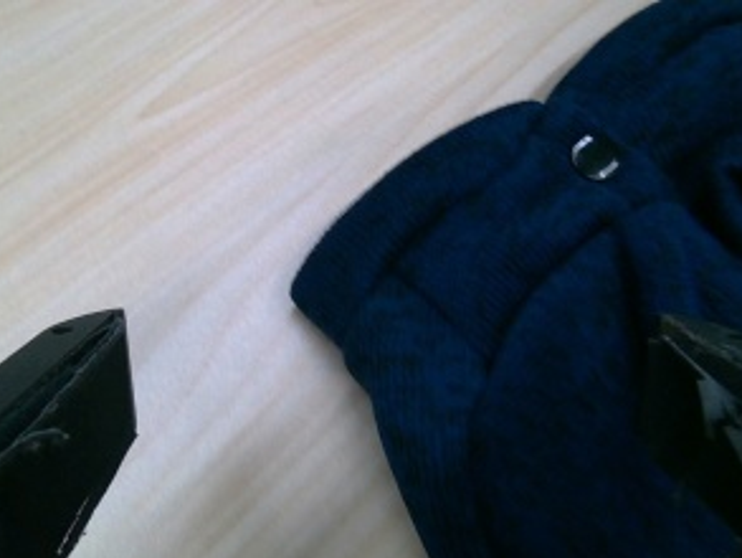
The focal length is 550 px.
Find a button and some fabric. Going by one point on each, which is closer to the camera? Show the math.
Button: at (596, 155), depth ≈ 13.7 cm
Fabric: at (558, 381), depth ≈ 10.2 cm
Depths: 10.2 < 13.7
Closer: fabric
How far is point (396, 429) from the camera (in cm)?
11.7
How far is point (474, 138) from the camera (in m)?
0.137
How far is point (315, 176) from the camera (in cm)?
16.2
